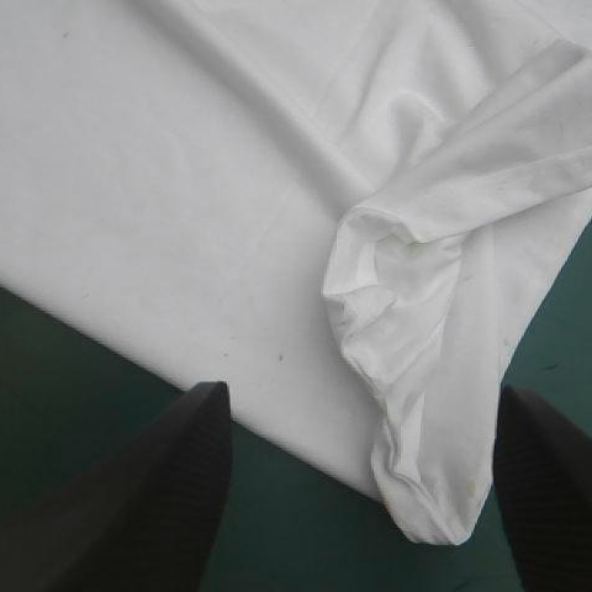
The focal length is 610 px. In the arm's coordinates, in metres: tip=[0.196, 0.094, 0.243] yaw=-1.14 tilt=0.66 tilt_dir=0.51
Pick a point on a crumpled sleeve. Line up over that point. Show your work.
Crumpled sleeve: at (456, 247)
Spot straight below the gripper: (376, 441)
Gap right in the image ~ 0.039 m
Gap up in the image ~ 0.092 m
Image right, in the arm's axes = (cos(yaw), sin(yaw)) = (cos(-1.14), sin(-1.14)) = (0.418, -0.909)
Image up, in the arm's axes = (-sin(yaw), cos(yaw)) = (0.909, 0.418)
Move = gap right * image right + gap up * image up = 0.039 * (0.418, -0.909) + 0.092 * (0.909, 0.418) = (0.100, 0.003) m
New position = tip + move = (0.196, 0.094) + (0.100, 0.003) = (0.296, 0.097) m
Distance to move = sqrt(0.100**2 + 0.003**2) = 0.100 m
Lined up already (within 0.02 m)? 0.100 >= 0.02, so no
